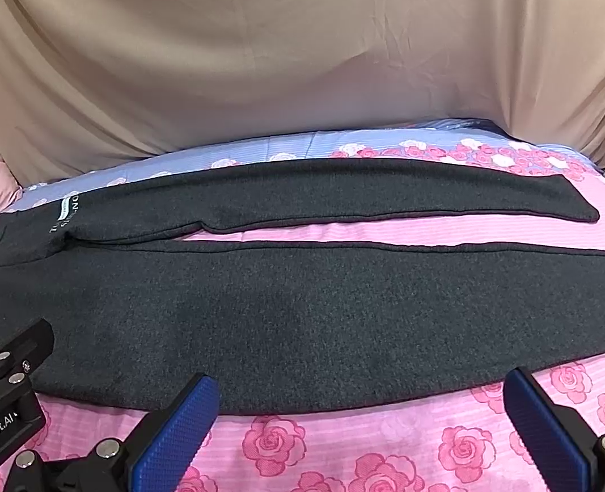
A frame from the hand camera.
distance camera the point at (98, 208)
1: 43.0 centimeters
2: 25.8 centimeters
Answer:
1: 43.0 centimeters
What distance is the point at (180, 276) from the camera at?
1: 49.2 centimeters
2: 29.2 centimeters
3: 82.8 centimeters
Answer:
2: 29.2 centimeters
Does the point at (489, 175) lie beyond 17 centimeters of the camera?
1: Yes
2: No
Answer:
1: Yes
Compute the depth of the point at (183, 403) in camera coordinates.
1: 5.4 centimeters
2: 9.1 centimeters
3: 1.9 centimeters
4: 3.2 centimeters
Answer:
2: 9.1 centimeters
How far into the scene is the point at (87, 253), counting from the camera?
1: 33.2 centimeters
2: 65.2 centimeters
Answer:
1: 33.2 centimeters
